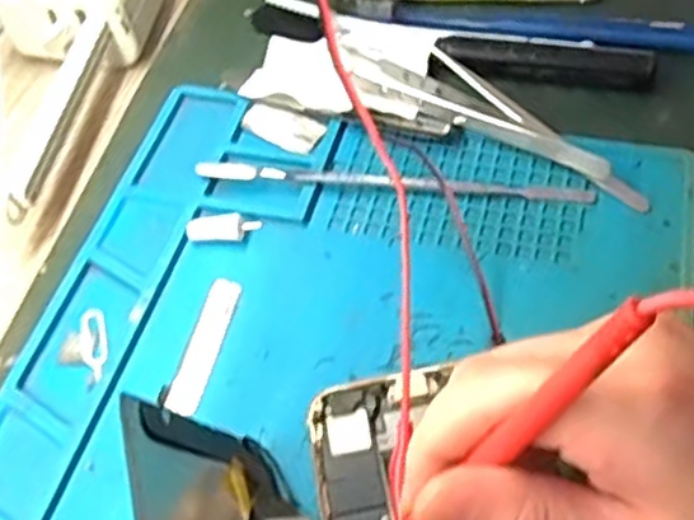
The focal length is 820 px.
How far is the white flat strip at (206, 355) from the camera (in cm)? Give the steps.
Edge pixels: (231, 280), (176, 412)
True span across the view: about 5.5 cm
Span in pixels = sqrt((231 - 176)^2 + (412 - 280)^2) = 143 px
Distance from the camera = focal length * true span / span in pixels = 820 * 5.5 / 143 = 31.5 cm
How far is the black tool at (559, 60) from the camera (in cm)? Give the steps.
Edge pixels: (440, 49), (657, 72)
True span across the view: about 10.4 cm
Span in pixels = sqrt((657 - 440)^2 + (72 - 49)^2) = 218 px
Distance from the camera = focal length * true span / span in pixels = 820 * 10.4 / 218 = 39.1 cm
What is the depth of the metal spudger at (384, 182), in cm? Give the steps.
Edge pixels: (195, 169), (598, 197)
True span across the view: about 17.4 cm
Span in pixels = sqrt((598 - 195)^2 + (197 - 169)^2) = 404 px
Distance from the camera = focal length * true span / span in pixels = 820 * 17.4 / 404 = 35.3 cm
